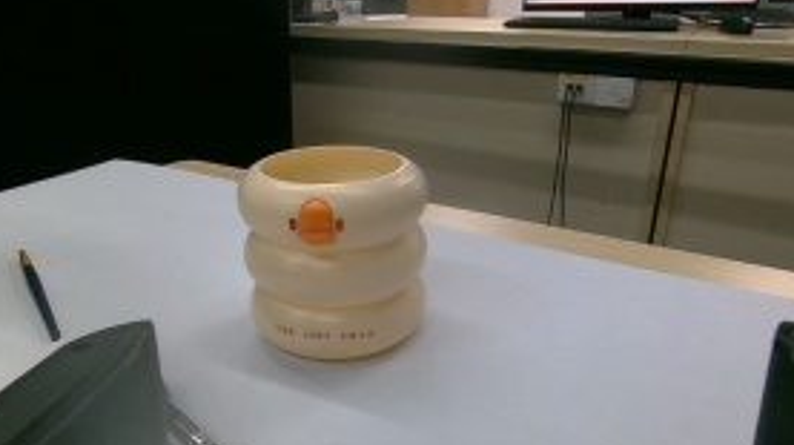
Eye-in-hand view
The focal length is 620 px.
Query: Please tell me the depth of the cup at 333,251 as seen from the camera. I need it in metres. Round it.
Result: 0.31 metres
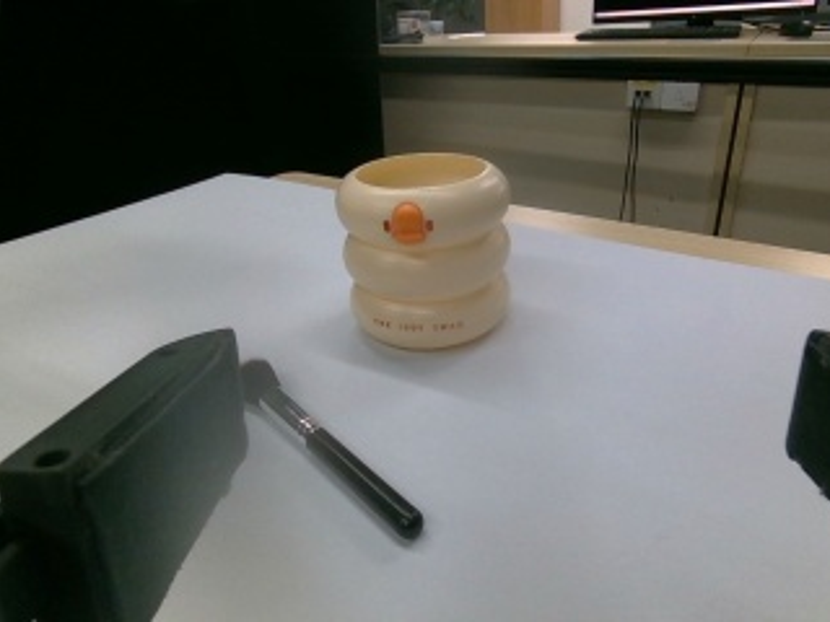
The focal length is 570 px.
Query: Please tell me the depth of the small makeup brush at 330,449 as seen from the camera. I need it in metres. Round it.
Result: 0.25 metres
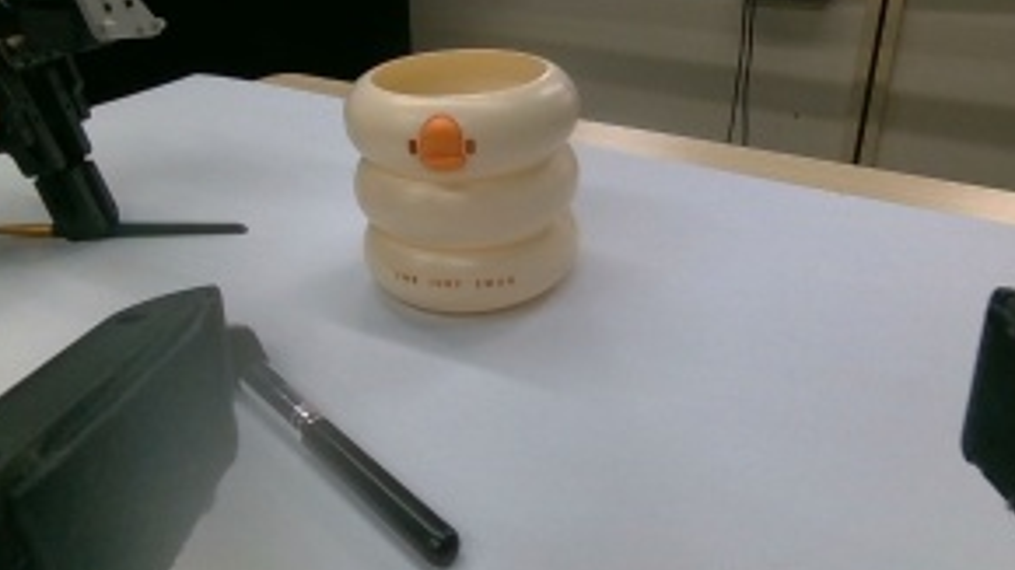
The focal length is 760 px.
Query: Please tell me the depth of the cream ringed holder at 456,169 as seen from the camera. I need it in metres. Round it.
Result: 0.30 metres
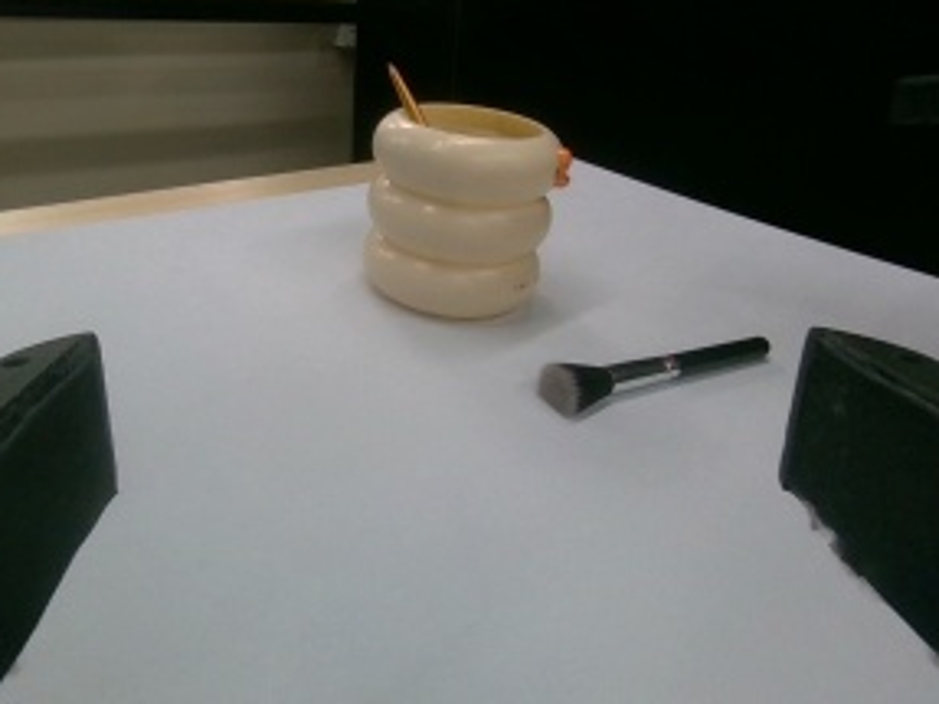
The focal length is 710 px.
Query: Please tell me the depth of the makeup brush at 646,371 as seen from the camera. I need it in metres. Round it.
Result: 0.34 metres
